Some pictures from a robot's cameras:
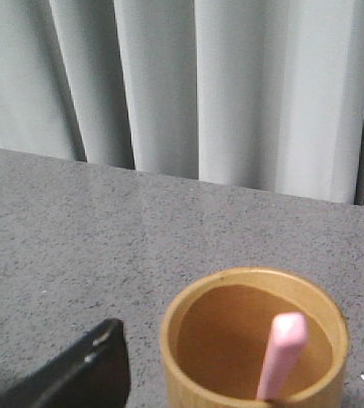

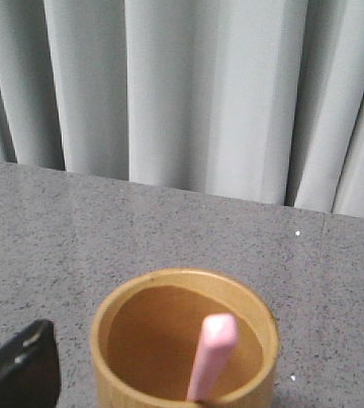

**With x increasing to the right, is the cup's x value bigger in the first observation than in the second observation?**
yes

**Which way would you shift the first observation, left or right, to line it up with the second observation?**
left

